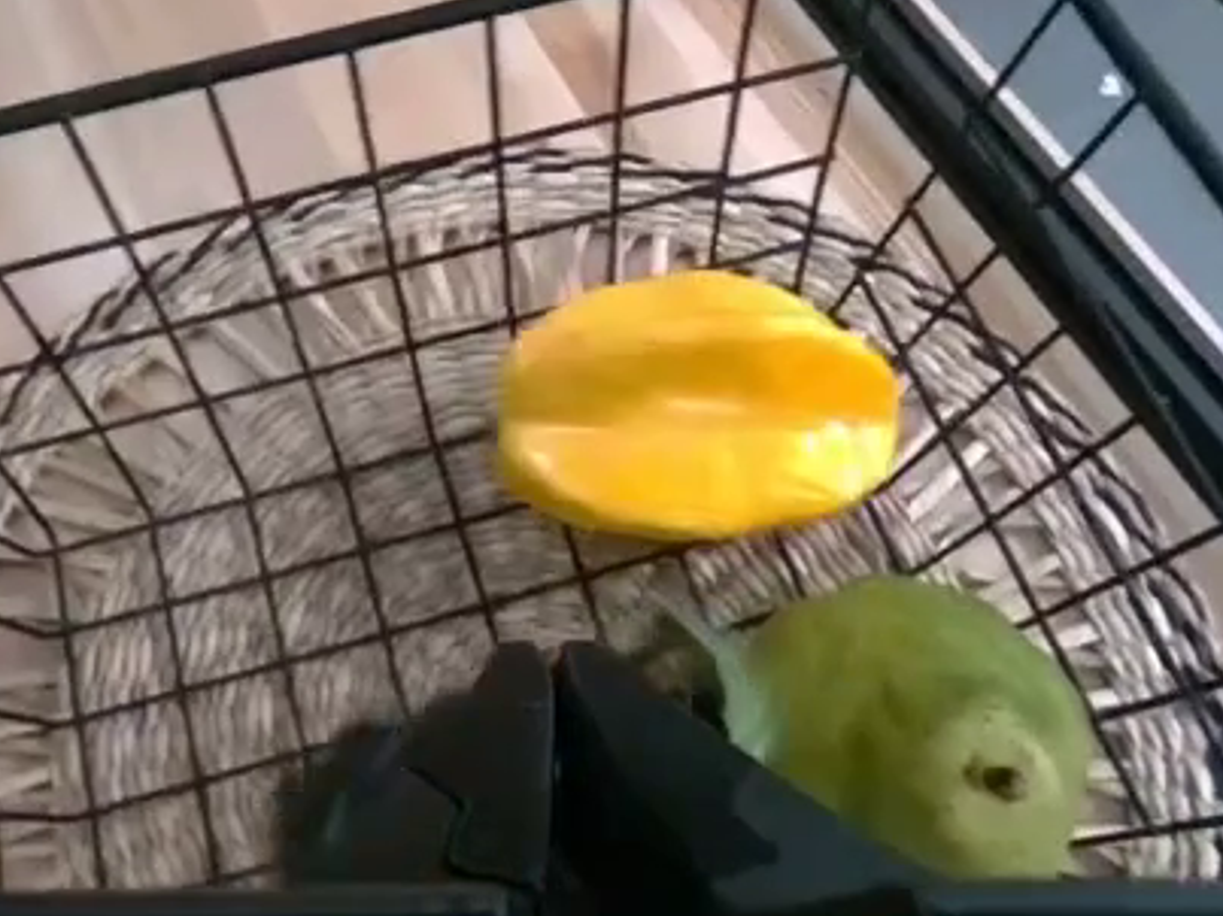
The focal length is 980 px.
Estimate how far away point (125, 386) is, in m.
0.31
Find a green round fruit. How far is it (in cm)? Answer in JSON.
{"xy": [908, 723], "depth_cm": 17.8}
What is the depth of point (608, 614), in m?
0.27
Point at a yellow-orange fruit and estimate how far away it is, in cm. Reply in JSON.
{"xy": [699, 401], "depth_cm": 23.6}
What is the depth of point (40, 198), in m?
0.34
